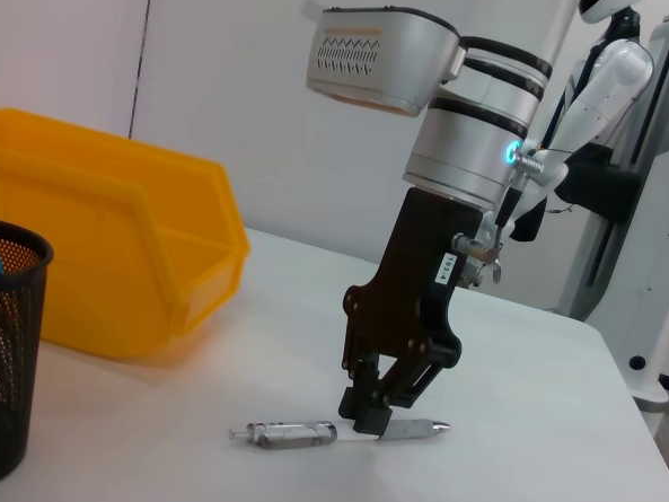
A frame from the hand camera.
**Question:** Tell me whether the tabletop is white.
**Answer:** Yes, the tabletop is white.

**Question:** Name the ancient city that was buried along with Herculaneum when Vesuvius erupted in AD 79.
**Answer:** Pompeii

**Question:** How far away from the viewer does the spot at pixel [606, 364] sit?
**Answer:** 65.4 cm

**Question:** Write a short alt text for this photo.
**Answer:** A robot arm's black gripper reaches down to a pen on a white table, with a yellow bin to the left.

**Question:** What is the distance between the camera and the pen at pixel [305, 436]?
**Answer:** 40.5 cm

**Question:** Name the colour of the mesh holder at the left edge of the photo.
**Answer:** The mesh holder is black.

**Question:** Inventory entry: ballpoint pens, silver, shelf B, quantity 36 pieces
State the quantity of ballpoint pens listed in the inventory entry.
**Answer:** The entry lists 36 pieces.

